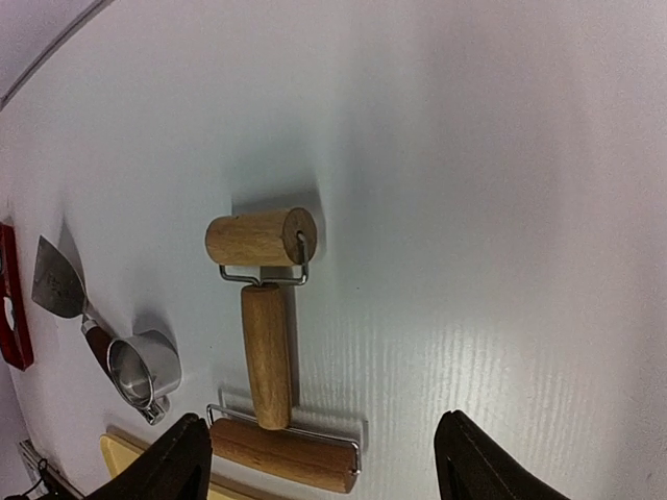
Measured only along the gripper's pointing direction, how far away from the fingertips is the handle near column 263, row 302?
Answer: 4.1 inches
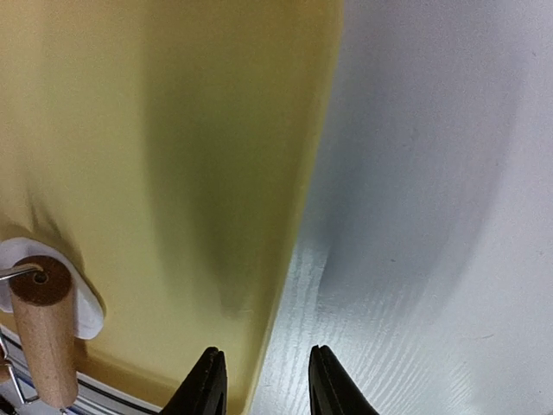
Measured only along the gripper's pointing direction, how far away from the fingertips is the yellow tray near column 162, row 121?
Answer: 0.8 inches
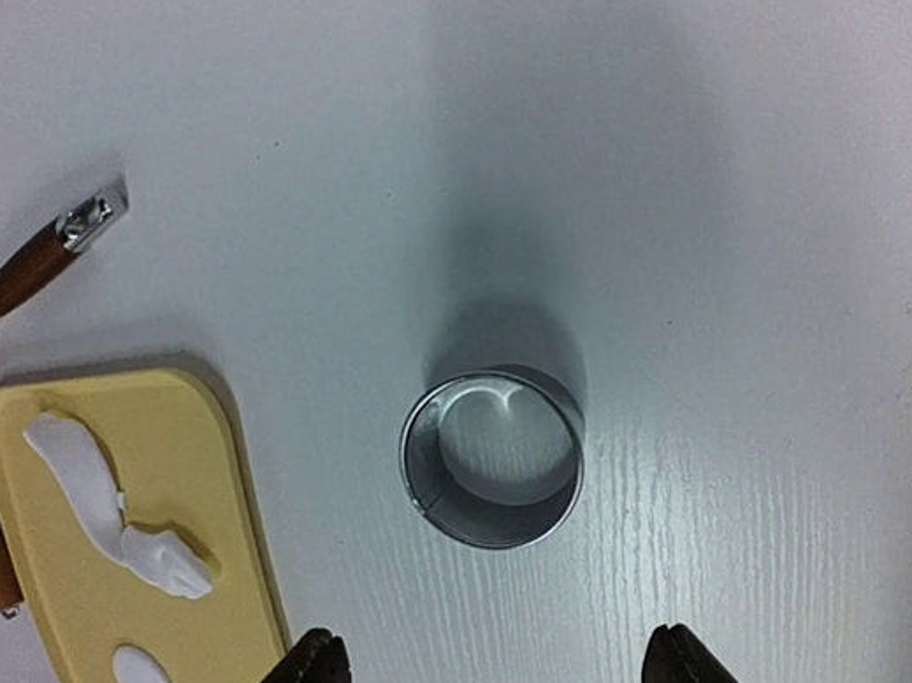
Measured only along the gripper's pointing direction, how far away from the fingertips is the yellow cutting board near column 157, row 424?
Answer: 6.0 inches
